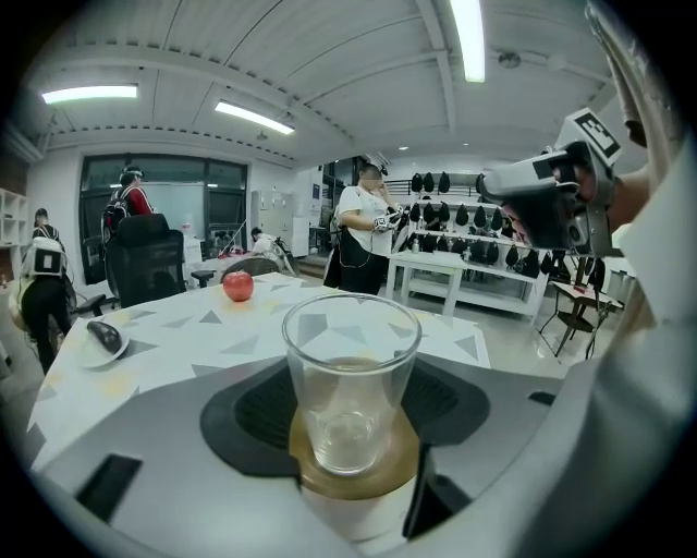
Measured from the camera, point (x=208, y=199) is 2.72m away.
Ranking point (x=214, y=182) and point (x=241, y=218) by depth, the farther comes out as point (x=241, y=218).
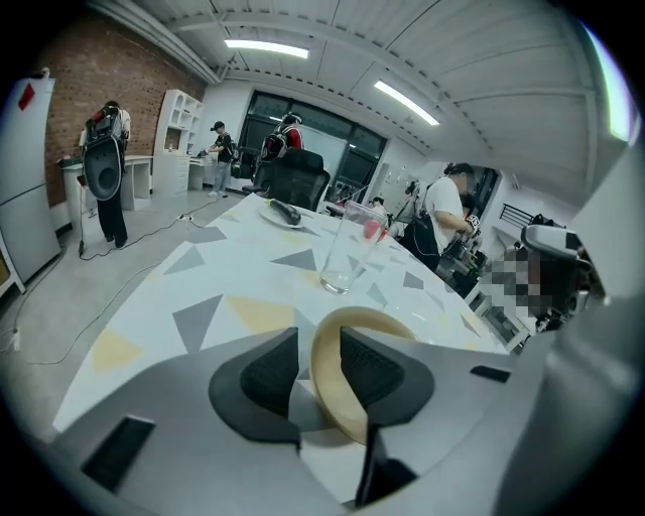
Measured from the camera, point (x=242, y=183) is 3.19m away.
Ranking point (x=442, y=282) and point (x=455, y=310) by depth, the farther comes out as point (x=442, y=282).
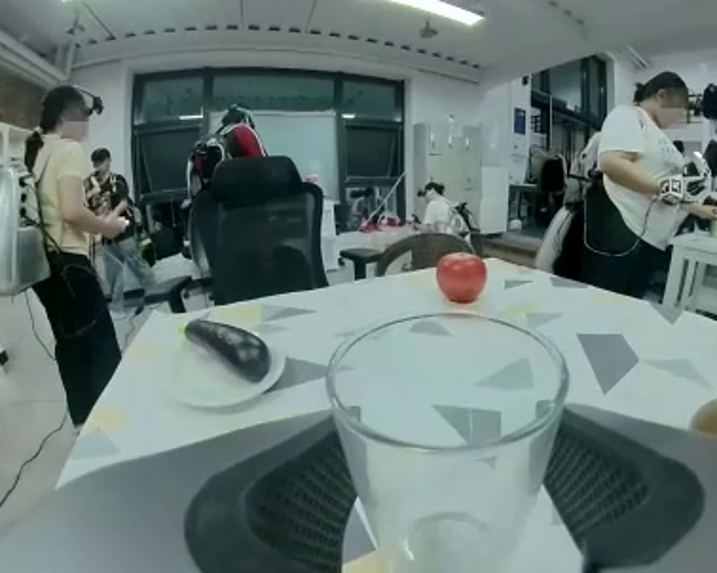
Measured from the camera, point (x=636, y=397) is 0.16m away.
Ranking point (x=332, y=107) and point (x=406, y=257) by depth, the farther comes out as point (x=332, y=107).
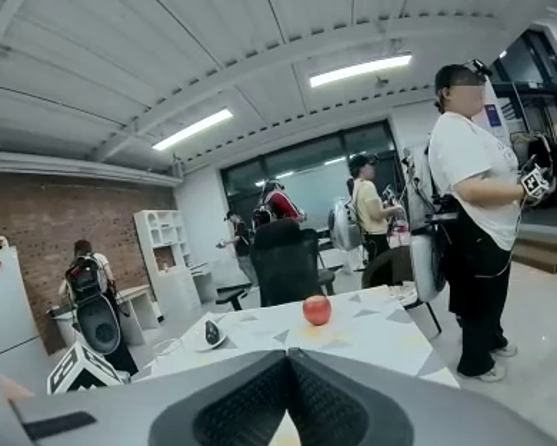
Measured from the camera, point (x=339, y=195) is 4.08m away.
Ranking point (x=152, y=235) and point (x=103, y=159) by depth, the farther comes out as point (x=152, y=235).
